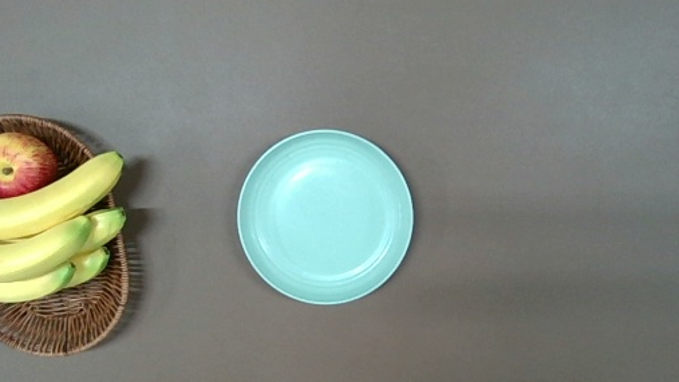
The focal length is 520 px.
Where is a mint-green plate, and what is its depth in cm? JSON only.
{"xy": [326, 208], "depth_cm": 60.5}
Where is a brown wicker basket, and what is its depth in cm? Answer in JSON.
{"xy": [60, 325], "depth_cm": 62.7}
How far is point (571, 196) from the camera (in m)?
0.605
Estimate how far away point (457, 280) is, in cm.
62.4
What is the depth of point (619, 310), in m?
0.630
